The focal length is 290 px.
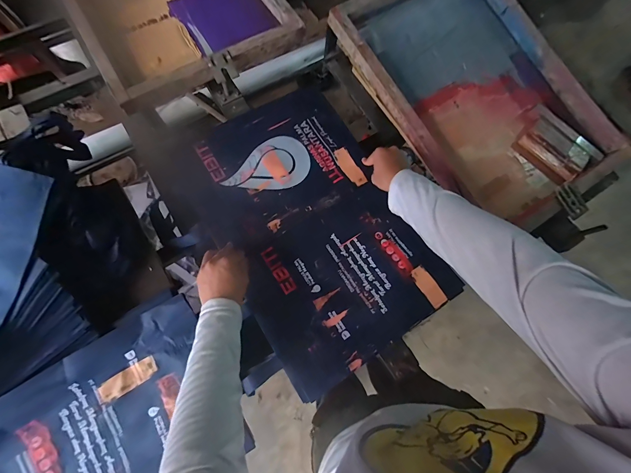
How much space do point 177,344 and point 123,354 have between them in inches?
3.87

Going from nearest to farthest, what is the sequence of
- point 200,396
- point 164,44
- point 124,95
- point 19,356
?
1. point 200,396
2. point 19,356
3. point 124,95
4. point 164,44

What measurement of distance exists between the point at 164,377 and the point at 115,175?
1506mm

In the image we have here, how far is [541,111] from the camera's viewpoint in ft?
2.247

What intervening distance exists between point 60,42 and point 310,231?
1875 mm

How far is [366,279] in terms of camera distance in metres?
0.599

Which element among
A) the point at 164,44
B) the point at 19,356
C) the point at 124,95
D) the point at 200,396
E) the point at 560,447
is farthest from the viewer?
the point at 164,44

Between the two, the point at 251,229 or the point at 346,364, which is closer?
the point at 346,364

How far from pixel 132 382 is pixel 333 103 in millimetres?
1699

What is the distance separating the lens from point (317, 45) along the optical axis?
170.3cm

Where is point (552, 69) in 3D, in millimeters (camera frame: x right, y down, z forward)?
(593, -417, 716)

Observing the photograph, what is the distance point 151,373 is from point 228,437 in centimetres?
26.2

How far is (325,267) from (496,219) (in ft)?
1.037

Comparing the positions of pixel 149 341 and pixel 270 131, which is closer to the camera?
pixel 149 341

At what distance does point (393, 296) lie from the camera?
58.9 cm

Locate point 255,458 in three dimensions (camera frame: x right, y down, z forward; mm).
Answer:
(-266, 987, 1272)

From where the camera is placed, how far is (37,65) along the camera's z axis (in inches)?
59.11

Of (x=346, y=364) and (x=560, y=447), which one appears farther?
(x=346, y=364)

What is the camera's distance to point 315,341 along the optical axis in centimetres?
55.7

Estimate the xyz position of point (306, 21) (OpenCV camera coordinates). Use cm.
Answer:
(-2.5, -58.9, 78.4)

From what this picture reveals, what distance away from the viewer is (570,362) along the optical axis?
0.279m

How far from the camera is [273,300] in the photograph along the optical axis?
570 mm

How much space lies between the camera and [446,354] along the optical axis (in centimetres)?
144.3
